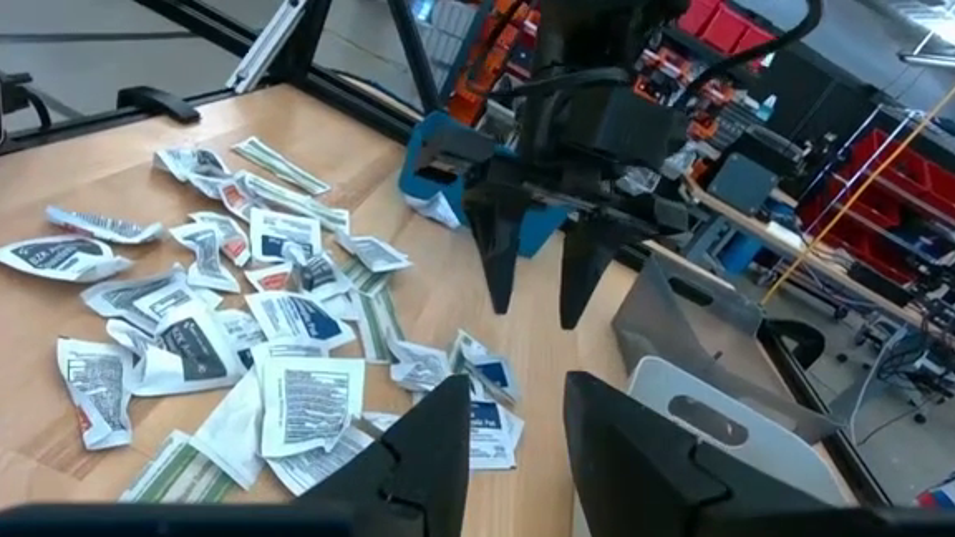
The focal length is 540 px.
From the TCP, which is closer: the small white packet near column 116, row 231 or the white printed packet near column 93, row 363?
the white printed packet

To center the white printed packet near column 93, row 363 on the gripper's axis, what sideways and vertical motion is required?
left: 18.2 cm, down: 5.7 cm

